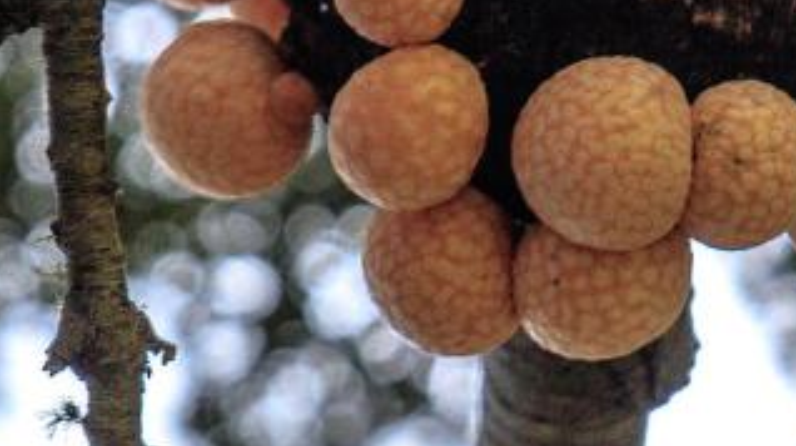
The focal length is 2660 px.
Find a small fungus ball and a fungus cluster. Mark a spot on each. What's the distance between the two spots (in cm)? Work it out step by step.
Small fungus ball: at (607, 151), depth ≈ 43.0 cm
Fungus cluster: at (589, 111), depth ≈ 43.5 cm
Gap across the image ≈ 0.7 cm
Depth gap = 43.5 - 43.0 = 0.5 cm
Distance = √(gap across the image² + depth gap²) = √(0.7² + 0.5²) = 0.9 cm
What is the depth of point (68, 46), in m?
0.42
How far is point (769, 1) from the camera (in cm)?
46.2
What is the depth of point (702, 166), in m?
0.44
